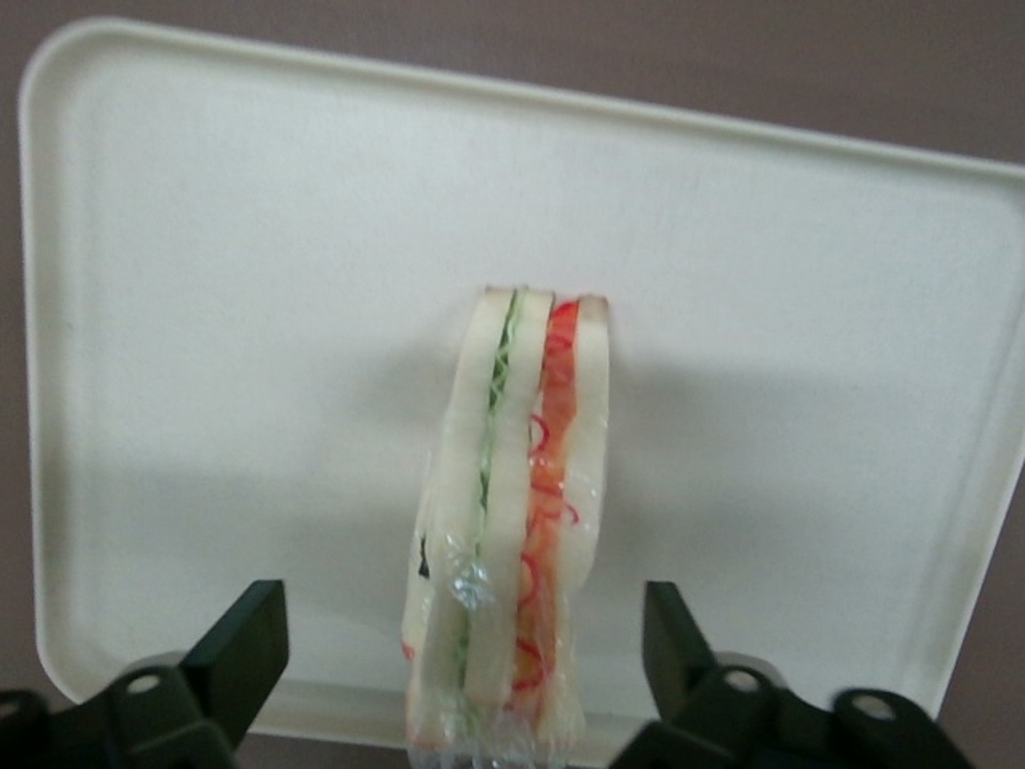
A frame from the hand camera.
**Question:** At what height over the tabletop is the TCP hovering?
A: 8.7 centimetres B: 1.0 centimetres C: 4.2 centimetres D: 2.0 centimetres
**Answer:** A

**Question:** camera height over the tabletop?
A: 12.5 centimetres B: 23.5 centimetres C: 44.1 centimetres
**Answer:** B

